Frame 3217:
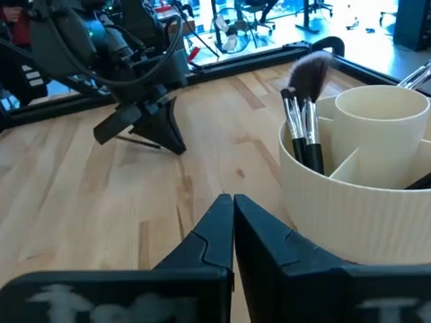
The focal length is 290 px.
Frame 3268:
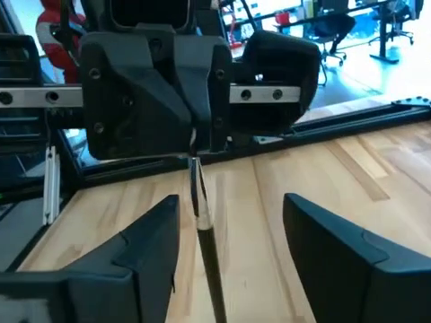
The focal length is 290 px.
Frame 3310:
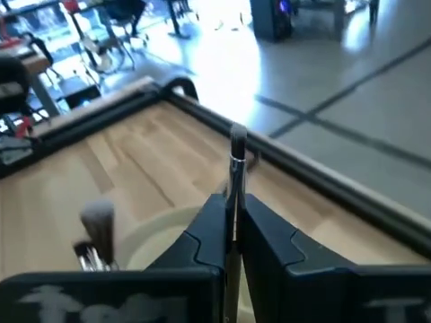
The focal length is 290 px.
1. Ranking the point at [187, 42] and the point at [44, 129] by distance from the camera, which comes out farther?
point at [187, 42]
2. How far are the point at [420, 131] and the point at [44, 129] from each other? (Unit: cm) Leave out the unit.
183.3
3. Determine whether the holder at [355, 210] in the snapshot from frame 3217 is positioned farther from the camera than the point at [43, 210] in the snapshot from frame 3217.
Nope.
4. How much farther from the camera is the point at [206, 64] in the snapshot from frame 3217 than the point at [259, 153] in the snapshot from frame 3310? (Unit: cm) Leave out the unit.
30.4
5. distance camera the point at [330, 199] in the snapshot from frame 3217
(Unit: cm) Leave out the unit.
20.8
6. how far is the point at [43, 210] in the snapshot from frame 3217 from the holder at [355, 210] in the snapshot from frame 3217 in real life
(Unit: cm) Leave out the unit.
35.6
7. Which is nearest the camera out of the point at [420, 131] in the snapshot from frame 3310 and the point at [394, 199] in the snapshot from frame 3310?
point at [394, 199] in the snapshot from frame 3310
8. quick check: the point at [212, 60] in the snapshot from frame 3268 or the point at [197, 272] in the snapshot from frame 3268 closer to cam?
point at [212, 60] in the snapshot from frame 3268
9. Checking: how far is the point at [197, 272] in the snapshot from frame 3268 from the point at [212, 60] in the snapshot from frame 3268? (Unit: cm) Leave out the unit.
27.9
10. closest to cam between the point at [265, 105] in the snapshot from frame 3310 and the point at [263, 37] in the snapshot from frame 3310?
point at [265, 105] in the snapshot from frame 3310
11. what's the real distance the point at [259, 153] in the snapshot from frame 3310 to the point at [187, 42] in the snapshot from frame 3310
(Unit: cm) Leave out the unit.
398.6
